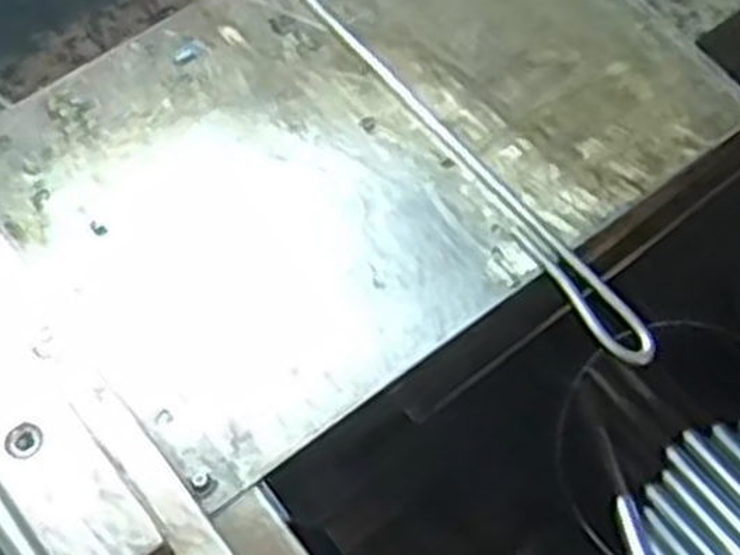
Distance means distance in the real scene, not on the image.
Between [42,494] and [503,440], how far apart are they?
0.453m

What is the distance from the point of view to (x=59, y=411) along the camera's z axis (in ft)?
1.662

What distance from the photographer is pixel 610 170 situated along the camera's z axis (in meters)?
0.665

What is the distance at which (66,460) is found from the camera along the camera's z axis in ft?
1.618

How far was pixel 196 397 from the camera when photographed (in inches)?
23.17

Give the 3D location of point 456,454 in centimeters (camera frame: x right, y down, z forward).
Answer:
(6.9, 14.1, 86.7)

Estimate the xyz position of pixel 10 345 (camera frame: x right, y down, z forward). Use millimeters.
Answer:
(-170, 32, 525)

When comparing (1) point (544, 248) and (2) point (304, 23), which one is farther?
(2) point (304, 23)

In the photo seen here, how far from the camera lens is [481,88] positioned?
69.2 centimetres

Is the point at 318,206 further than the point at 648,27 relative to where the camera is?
No

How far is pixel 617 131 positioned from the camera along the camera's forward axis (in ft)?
2.212

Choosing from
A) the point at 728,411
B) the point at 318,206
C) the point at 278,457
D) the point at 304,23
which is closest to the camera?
the point at 278,457

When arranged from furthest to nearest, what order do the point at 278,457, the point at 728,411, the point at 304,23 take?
the point at 728,411, the point at 304,23, the point at 278,457

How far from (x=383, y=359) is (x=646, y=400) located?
24.4 centimetres

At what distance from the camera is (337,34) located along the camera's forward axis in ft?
2.319

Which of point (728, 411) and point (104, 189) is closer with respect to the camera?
point (104, 189)

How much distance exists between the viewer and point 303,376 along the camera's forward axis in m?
0.595

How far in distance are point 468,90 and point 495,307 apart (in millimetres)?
153

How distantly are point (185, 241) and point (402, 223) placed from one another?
0.127 meters

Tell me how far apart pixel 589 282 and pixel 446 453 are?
291 millimetres

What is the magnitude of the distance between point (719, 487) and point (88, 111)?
0.466m

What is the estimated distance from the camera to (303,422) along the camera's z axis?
58.6 cm

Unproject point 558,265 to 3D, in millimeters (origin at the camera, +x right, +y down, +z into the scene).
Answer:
(109, -7, 627)
